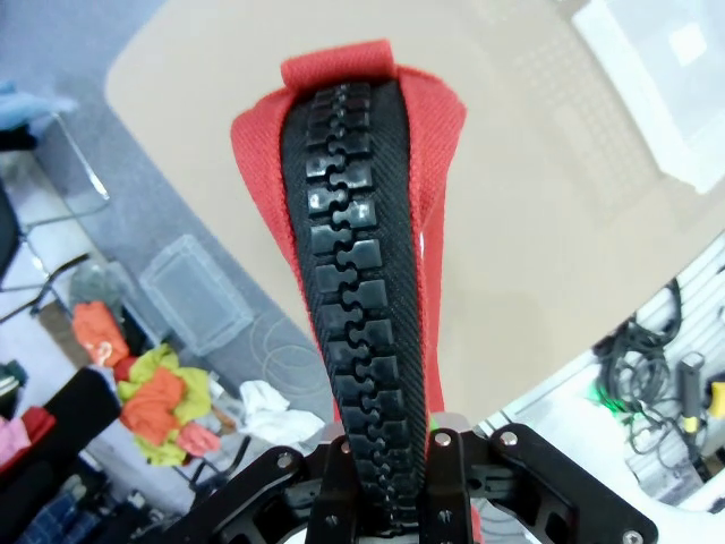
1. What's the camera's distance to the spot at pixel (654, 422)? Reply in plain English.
In this image, the depth of the spot at pixel (654, 422) is roughly 535 millimetres.
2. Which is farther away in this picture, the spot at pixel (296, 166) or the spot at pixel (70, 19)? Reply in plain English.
In terms of distance to the camera, between the spot at pixel (296, 166) and the spot at pixel (70, 19) the larger belongs to the spot at pixel (70, 19).
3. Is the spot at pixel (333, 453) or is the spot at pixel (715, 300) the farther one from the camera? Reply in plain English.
Ranking the spot at pixel (333, 453) and the spot at pixel (715, 300) by depth, the farther comes out as the spot at pixel (715, 300).
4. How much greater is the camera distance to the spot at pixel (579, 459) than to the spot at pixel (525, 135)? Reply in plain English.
Behind the spot at pixel (525, 135), at a greater camera distance, sits the spot at pixel (579, 459), by 144 millimetres.
